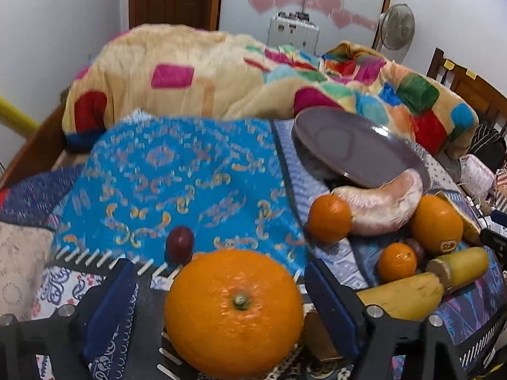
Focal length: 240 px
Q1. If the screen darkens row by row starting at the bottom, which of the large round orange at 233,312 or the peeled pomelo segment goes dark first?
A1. the large round orange

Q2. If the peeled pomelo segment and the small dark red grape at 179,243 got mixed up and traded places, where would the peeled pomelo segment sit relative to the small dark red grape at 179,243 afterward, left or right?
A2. left

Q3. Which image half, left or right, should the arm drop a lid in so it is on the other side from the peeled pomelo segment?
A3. left

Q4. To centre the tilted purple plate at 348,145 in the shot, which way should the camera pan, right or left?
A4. right

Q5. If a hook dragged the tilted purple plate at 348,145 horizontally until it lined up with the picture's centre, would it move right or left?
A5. left

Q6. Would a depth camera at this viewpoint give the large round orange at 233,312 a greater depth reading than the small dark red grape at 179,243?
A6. no

